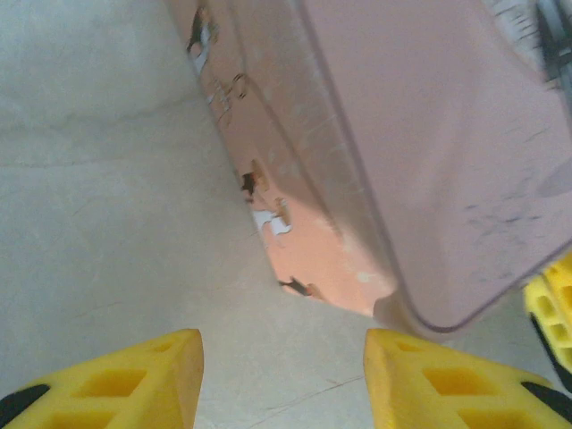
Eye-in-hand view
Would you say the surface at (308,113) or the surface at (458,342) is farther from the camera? The surface at (458,342) is the more distant one.
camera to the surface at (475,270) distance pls The surface at (475,270) sits about 9 cm away.
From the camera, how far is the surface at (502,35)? Looks like 11 cm.
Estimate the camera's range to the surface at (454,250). Roughly 9 cm from the viewpoint.
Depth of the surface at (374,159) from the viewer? About 8 cm.
